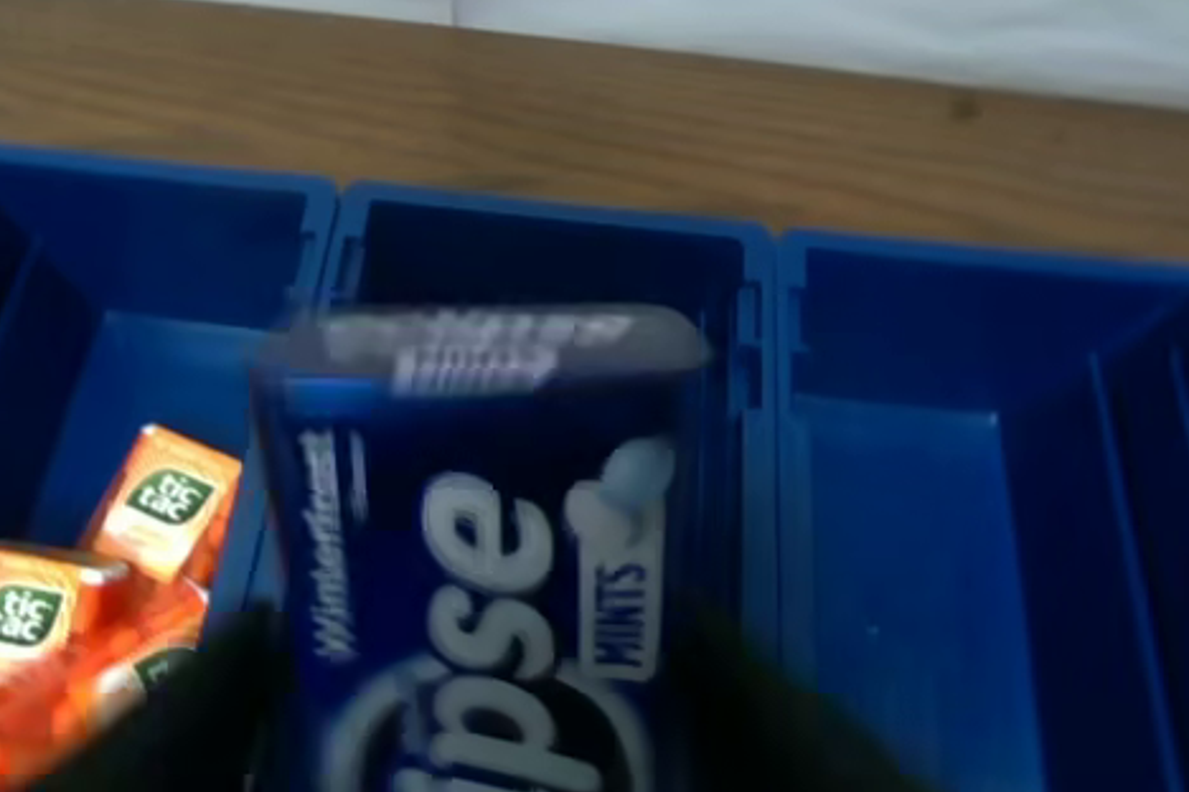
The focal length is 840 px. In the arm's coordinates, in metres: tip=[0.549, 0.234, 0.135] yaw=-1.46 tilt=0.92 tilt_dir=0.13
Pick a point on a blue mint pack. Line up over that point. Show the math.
Blue mint pack: pixel (481, 567)
Spot straight below the gripper: (490, 600)
Gap right in the image ≈ 0.000 m
Gap up in the image ≈ 0.000 m
Image right, in the arm's axes = (cos(yaw), sin(yaw)) = (cos(-1.46), sin(-1.46)) = (0.111, -0.994)
Image up, in the arm's axes = (-sin(yaw), cos(yaw)) = (0.994, 0.111)
Move = gap right × image right + gap up × image up = 0.000 × (0.111, -0.994) + 0.000 × (0.994, 0.111) = (0.000, 0.000) m
Target = tip + move = (0.549, 0.234) + (0.000, 0.000) = (0.549, 0.234) m
Length of the move = √(0.000² + 0.000²) = 0.000 m
Already lined up (within 0.02 m)? 0.000 < 0.02, so yes
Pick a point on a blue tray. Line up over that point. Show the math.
Blue tray: pixel (141, 176)
Spot straight below the gripper: (490, 600)
Gap right in the image ≈ -0.088 m
Gap up in the image ≈ 0.104 m
Image right, in the arm's axes = (cos(yaw), sin(yaw)) = (cos(-1.46), sin(-1.46)) = (0.111, -0.994)
Image up, in the arm's axes = (-sin(yaw), cos(yaw)) = (0.994, 0.111)
Move = gap right × image right + gap up × image up = -0.088 × (0.111, -0.994) + 0.104 × (0.994, 0.111) = (0.094, 0.099) m
Target = tip + move = (0.549, 0.234) + (0.094, 0.099) = (0.643, 0.333) m
Length of the move = √(0.094² + 0.099²) = 0.137 m
Already lined up (within 0.02 m)? 0.137 ≥ 0.02, so no
